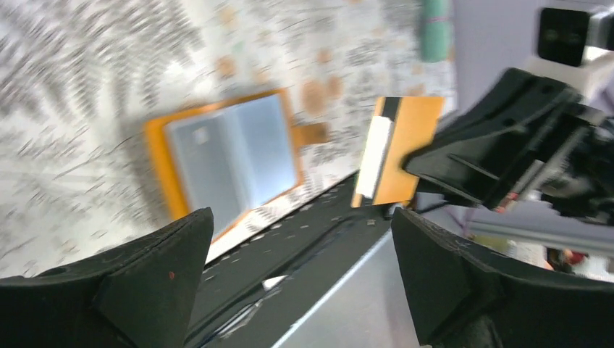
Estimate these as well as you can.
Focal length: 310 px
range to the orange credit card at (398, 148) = 0.219m
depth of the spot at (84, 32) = 0.194m
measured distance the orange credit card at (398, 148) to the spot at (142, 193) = 0.187m
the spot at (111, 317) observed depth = 0.072m
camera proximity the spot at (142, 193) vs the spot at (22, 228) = the spot at (22, 228)
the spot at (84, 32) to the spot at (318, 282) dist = 0.323m
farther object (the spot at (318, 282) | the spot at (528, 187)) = the spot at (318, 282)
